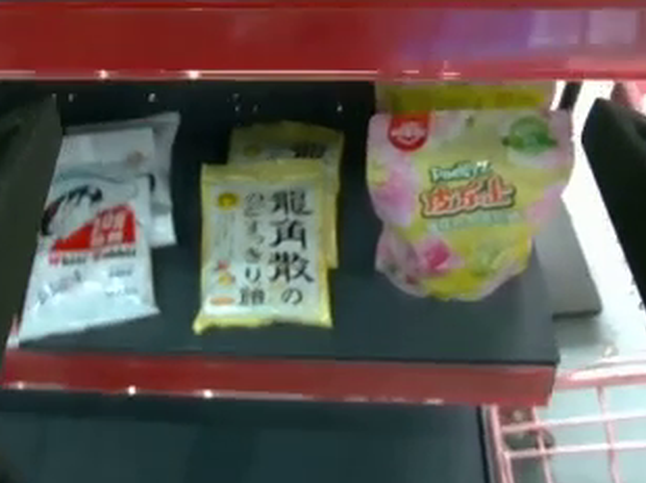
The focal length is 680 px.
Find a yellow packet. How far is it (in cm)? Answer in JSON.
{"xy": [269, 248], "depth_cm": 69.6}
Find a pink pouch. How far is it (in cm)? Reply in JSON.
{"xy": [457, 194], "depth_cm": 59.3}
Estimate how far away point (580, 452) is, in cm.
109.5
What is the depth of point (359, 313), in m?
0.673
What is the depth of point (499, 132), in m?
0.574
